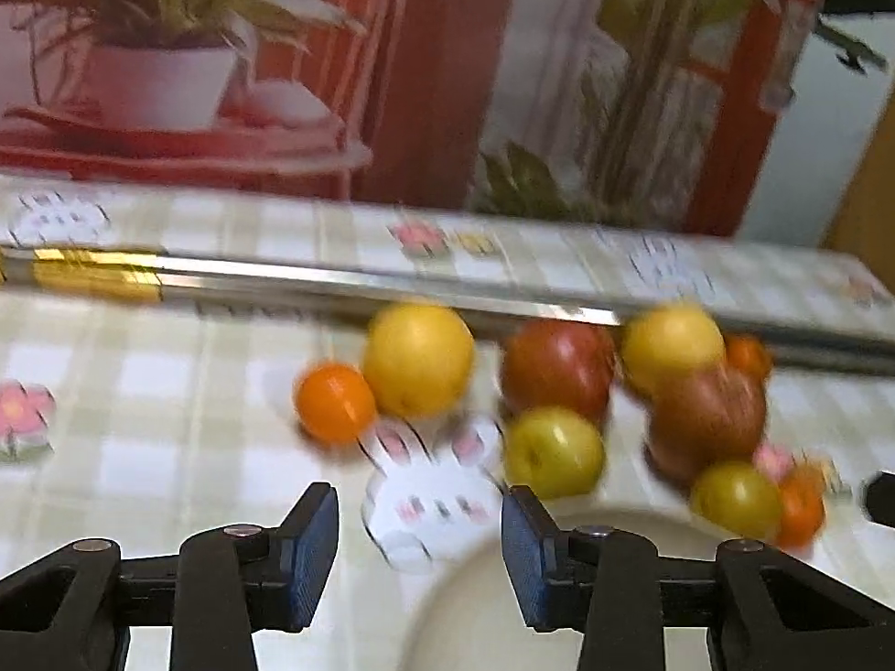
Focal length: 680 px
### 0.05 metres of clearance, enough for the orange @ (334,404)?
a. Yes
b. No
a

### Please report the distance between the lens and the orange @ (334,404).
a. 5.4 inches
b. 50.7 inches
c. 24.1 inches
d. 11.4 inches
d

